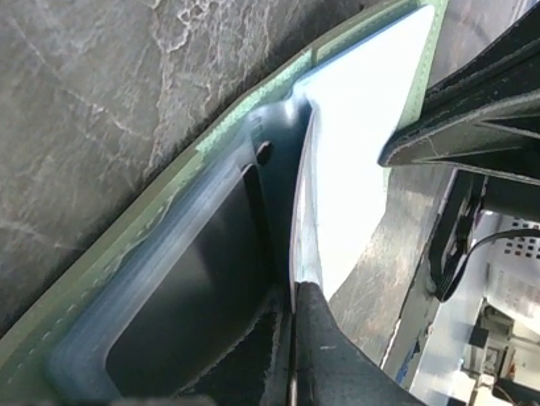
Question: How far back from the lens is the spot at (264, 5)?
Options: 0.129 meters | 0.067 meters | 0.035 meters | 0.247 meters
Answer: 0.129 meters

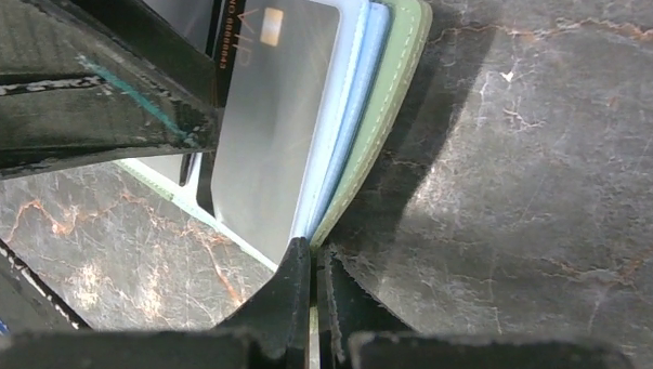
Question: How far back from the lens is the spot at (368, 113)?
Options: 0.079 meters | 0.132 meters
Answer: 0.132 meters

